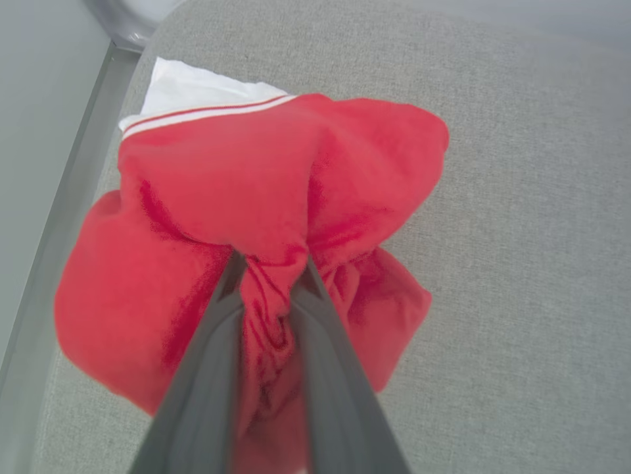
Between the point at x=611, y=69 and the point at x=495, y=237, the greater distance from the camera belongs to the point at x=611, y=69.
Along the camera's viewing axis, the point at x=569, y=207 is 9 in out.
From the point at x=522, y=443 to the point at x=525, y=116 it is 9 in.
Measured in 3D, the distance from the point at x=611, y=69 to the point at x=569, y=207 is 5 in.
